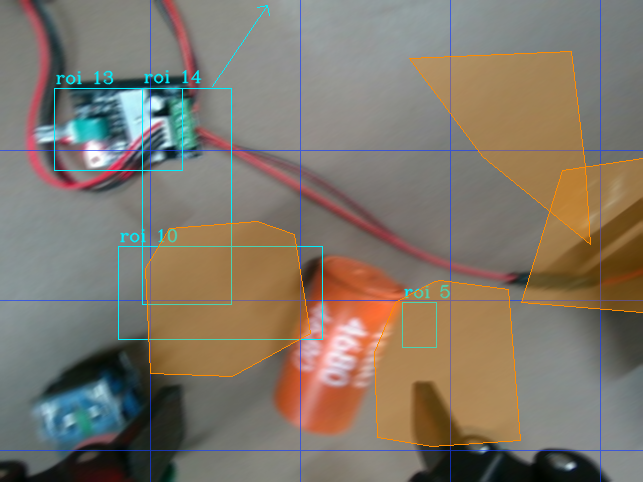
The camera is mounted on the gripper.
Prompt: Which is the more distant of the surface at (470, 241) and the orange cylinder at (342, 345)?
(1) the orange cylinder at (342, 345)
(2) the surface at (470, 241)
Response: 2

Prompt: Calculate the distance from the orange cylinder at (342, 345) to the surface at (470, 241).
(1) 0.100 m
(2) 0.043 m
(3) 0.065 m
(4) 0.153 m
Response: 1

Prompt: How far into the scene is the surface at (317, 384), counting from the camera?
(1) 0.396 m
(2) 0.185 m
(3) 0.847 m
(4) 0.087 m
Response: 2

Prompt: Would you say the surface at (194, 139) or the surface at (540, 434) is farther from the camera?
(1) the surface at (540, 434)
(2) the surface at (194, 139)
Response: 1

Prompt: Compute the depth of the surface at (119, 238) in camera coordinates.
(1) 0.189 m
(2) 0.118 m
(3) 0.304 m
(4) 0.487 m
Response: 1

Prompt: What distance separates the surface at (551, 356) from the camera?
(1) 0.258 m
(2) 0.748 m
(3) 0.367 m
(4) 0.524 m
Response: 1

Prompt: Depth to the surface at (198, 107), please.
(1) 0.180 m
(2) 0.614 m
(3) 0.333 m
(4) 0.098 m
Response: 1

